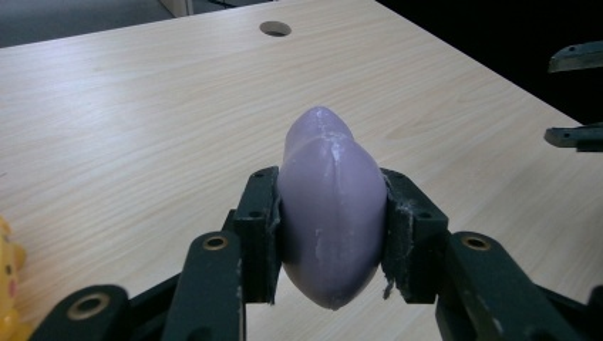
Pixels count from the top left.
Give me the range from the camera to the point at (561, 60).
about 0.229 metres

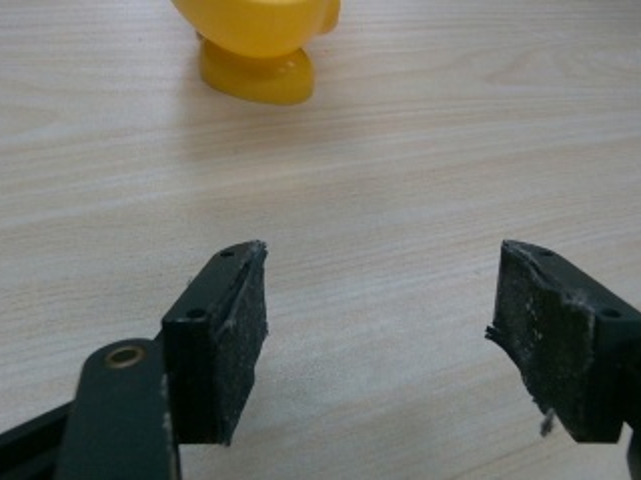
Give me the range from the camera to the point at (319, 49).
about 0.222 metres

